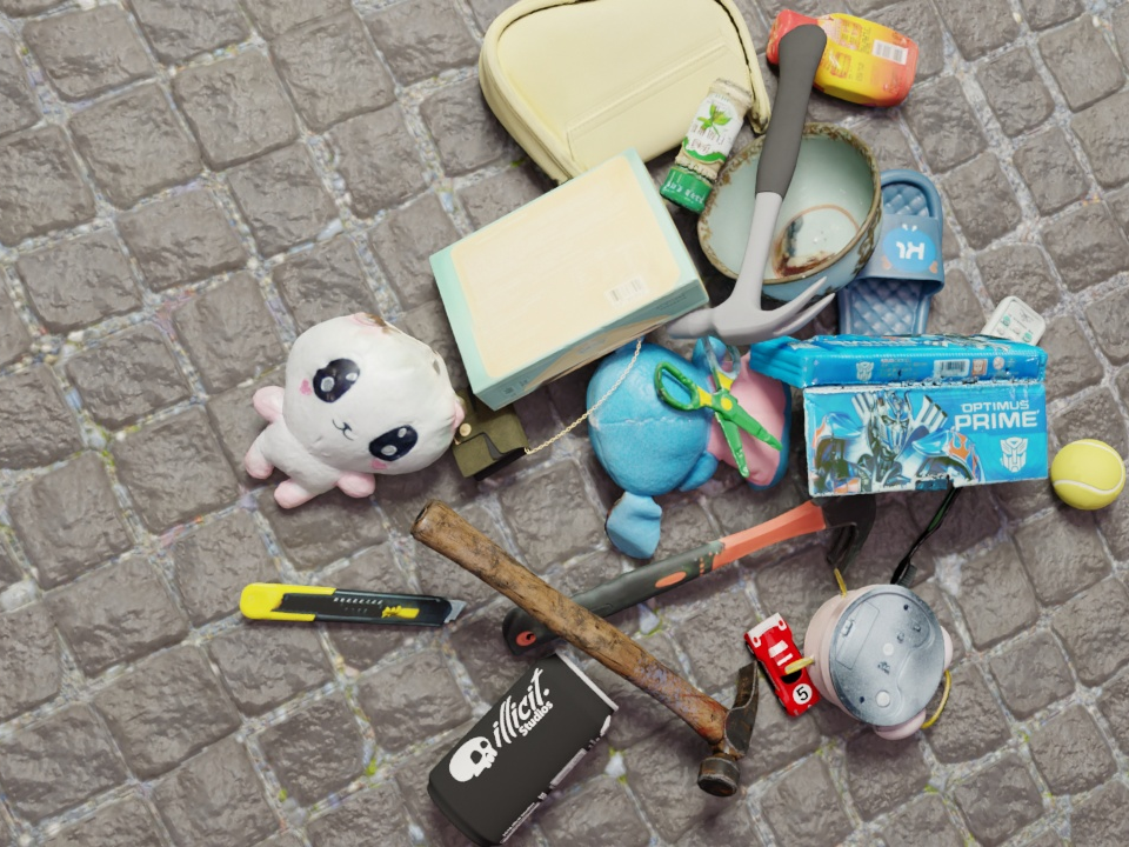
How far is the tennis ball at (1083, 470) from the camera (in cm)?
100.1
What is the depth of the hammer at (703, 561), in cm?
90.6
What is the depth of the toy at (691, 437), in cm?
91.0
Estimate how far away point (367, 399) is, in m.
0.796
